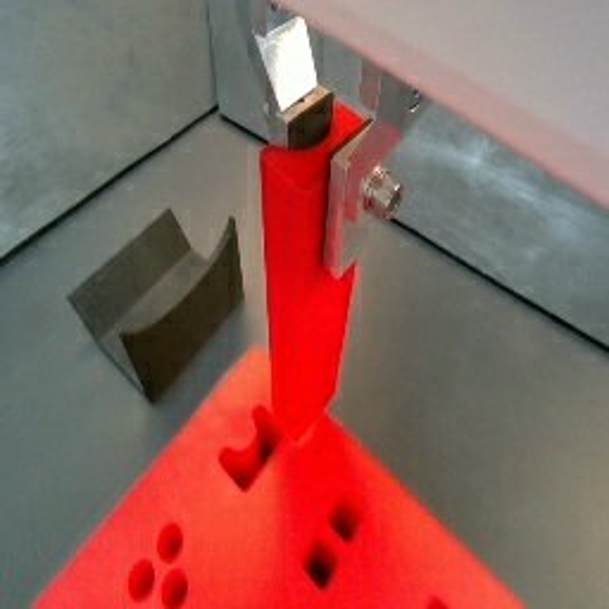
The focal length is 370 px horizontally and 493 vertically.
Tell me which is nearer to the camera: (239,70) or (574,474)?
(574,474)

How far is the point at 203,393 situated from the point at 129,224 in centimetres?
20.2

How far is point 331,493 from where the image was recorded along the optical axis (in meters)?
0.23

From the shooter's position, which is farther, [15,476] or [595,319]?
[595,319]

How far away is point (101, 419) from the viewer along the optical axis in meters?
0.31

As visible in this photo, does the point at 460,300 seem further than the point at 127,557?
Yes

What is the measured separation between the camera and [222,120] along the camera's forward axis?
542 mm

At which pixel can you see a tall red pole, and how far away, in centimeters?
(298, 289), 14.8 centimeters

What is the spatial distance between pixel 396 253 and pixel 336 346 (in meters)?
0.23

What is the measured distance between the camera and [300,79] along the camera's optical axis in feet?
0.38

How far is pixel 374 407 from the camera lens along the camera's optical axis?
31.7cm

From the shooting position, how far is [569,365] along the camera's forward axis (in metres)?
0.34

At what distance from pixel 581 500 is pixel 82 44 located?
59.7 cm

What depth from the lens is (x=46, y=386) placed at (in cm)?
32.5

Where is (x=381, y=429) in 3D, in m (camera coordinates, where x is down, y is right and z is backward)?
(0.076, 0.070, -0.307)

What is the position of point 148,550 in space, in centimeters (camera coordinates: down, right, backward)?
(10.7, -8.7, -21.6)

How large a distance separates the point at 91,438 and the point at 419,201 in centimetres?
36.7

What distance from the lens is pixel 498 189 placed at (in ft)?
1.24
